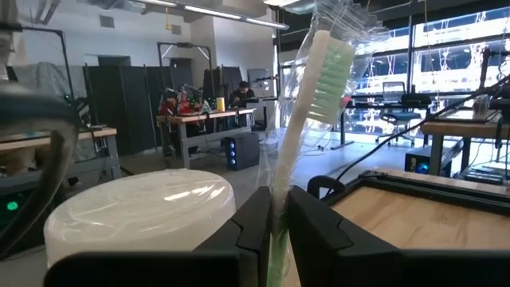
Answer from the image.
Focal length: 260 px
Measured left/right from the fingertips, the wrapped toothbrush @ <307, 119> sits ten millimetres right.
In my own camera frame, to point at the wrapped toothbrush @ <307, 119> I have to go up.
